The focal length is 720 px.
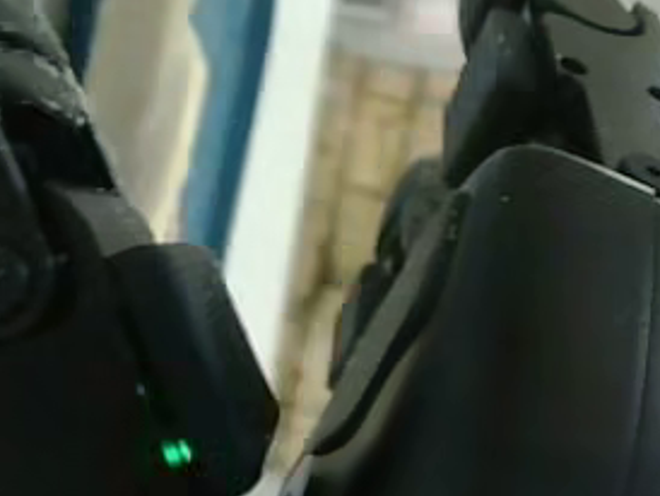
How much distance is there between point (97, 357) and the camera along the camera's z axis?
0.070 m

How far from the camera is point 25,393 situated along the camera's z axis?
7.0 cm

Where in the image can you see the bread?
(152,54)

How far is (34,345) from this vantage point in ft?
0.229

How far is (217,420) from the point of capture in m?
0.073

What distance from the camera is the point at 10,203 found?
6.9 centimetres
